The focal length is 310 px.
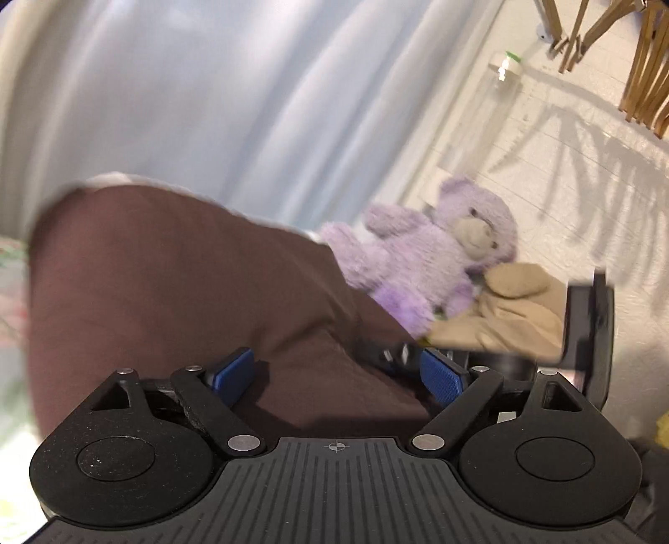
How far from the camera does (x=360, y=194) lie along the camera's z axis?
0.694 metres

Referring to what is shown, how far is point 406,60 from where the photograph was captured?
51.8 cm

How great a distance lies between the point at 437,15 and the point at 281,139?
46.2 cm

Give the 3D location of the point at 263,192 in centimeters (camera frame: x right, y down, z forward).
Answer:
(-13.7, -14.4, 53.4)

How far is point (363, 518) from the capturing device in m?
0.039

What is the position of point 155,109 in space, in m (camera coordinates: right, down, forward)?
(-0.264, -0.234, 0.339)

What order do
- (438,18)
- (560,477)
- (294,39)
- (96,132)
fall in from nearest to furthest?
(560,477), (96,132), (294,39), (438,18)

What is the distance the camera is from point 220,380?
3.70 inches

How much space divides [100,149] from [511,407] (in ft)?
1.694

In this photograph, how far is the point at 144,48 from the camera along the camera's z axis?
10.60 inches

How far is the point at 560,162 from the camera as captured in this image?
1.663ft

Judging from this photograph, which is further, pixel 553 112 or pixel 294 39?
pixel 553 112

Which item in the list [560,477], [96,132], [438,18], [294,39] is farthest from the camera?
[438,18]

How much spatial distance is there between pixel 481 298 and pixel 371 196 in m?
0.348

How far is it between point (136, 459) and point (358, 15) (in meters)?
0.616

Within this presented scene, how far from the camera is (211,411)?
69mm

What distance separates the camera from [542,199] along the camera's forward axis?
540 mm

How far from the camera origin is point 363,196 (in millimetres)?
704

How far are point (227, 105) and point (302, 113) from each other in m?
0.134

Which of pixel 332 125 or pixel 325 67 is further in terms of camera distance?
pixel 332 125

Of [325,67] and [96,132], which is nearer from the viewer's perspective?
[96,132]

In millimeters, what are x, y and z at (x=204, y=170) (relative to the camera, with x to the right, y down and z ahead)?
(-218, -165, 448)

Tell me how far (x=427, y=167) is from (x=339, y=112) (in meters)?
0.278
